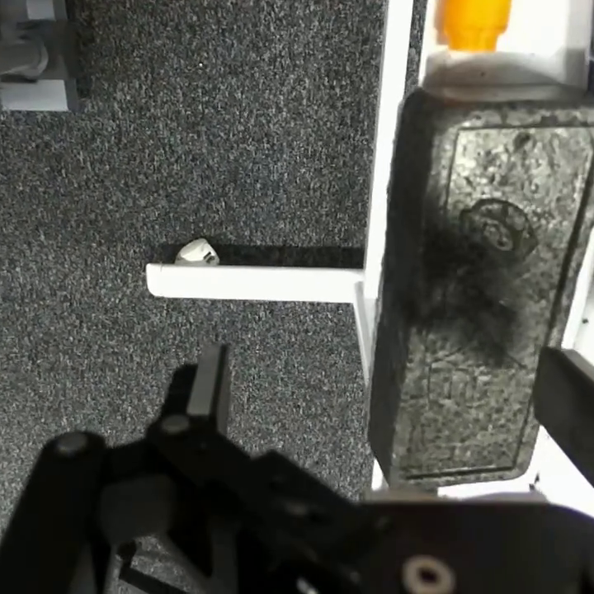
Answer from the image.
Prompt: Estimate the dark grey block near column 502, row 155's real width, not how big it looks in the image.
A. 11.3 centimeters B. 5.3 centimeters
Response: B

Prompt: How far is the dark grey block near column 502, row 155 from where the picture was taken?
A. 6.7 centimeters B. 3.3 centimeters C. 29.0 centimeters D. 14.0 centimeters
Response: D

